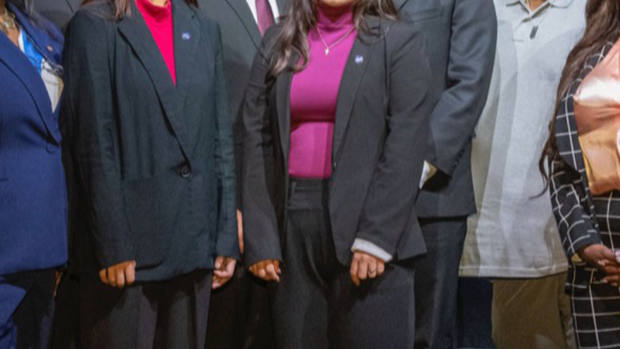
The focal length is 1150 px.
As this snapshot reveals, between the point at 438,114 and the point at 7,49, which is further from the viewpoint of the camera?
the point at 438,114

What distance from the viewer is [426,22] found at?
346 cm

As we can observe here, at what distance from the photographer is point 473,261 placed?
3689mm

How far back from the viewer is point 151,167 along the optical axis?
2911 mm

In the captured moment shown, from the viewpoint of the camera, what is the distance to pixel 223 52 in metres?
3.35

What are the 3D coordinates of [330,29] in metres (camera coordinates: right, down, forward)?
(0.06, -0.40, 3.13)

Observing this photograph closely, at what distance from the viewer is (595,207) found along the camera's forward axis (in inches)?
119

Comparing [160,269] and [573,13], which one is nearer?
[160,269]

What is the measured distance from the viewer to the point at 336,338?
307 centimetres

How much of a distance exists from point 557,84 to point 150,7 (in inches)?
51.1

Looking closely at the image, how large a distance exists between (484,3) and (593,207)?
799 mm

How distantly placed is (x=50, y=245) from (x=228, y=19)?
38.9 inches

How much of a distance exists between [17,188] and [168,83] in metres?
0.47

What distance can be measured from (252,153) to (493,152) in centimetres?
96

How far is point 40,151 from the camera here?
282cm

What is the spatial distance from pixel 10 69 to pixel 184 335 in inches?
32.0

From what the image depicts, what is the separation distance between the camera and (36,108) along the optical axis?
110 inches

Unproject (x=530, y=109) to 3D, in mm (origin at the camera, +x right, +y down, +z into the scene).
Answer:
(685, -204, 3588)

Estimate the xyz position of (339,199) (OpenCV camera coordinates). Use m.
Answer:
(0.08, 0.06, 2.99)

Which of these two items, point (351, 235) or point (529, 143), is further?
point (529, 143)

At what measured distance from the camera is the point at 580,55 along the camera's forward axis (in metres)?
3.15
